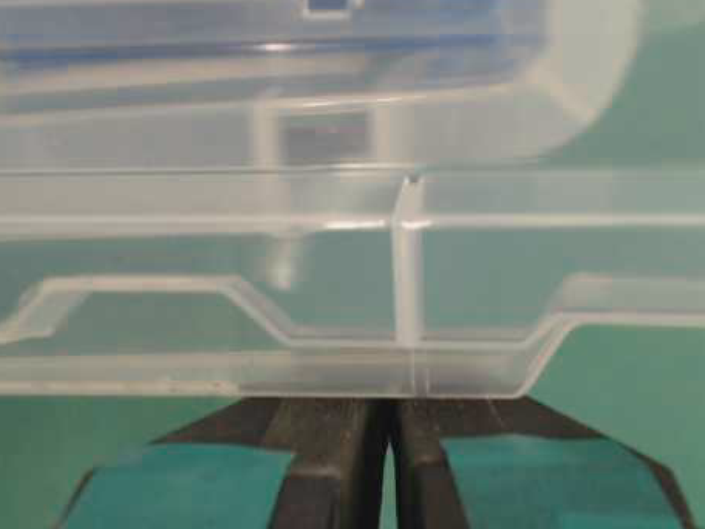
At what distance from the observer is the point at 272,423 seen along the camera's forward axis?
0.325 feet

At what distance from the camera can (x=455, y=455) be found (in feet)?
0.300

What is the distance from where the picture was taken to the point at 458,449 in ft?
0.304

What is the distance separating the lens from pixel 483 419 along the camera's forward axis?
0.332 ft

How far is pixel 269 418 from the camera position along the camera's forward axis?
0.101 meters
